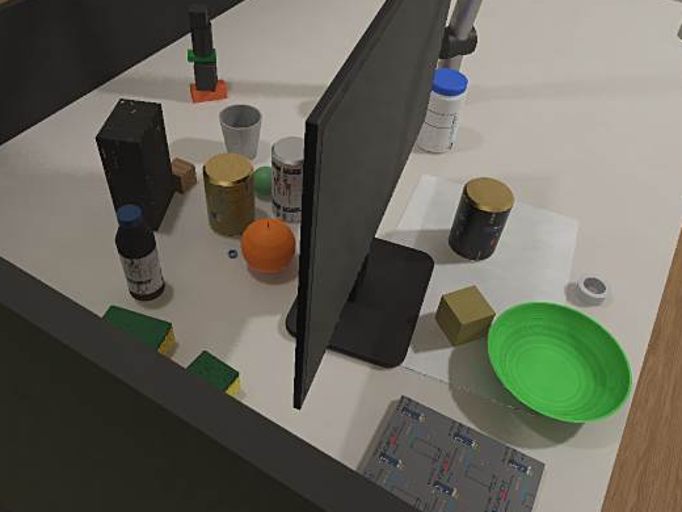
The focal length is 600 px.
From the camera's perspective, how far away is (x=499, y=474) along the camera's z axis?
0.69 m

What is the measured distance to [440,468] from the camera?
2.246ft

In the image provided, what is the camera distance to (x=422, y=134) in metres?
1.09

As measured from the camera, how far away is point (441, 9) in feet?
2.42

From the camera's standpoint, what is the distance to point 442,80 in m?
1.02

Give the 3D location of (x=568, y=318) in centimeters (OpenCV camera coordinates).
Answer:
(31.0, 8.5, 82.4)

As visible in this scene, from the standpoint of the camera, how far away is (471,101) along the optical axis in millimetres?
1236

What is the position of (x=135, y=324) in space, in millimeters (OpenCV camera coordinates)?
(-261, 88, 751)

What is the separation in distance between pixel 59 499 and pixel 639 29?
1594mm

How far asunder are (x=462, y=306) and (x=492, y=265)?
155 millimetres

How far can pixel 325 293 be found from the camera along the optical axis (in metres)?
0.53

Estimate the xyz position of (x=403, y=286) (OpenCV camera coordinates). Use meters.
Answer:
(0.090, 0.045, 0.867)

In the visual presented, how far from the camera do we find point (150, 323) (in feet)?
2.48

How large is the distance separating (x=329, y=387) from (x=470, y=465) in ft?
0.63

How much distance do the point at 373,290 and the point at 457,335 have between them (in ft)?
0.45

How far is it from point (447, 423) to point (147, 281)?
431 mm

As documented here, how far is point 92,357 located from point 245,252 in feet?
1.89

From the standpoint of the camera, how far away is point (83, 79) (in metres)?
1.13
